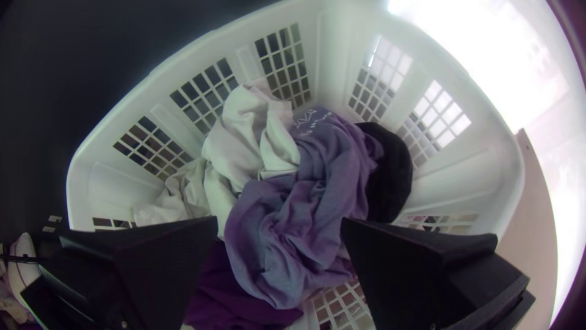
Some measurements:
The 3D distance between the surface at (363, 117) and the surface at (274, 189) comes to 26.0 centimetres.
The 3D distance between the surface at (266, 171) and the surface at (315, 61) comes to 23.1 centimetres.
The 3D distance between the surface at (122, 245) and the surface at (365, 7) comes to 36.3 centimetres.
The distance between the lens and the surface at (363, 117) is 40.0 centimetres.
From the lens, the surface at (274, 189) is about 26.6 centimetres away.
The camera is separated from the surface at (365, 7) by 22.5 centimetres.
